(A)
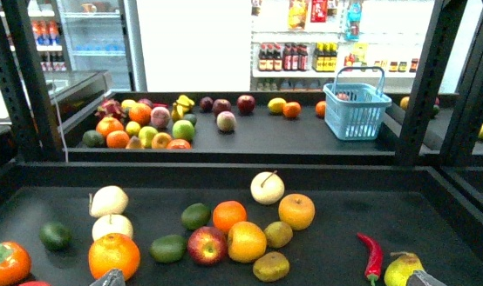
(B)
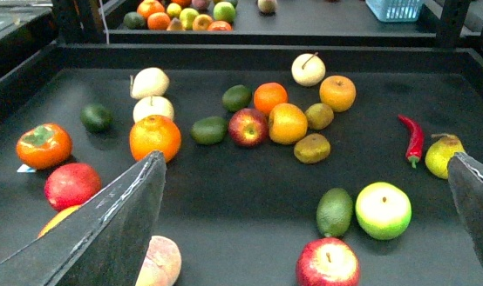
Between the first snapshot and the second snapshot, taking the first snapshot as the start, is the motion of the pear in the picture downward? No
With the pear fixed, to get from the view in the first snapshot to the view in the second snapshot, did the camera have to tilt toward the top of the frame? No
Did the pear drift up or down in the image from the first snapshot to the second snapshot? Up
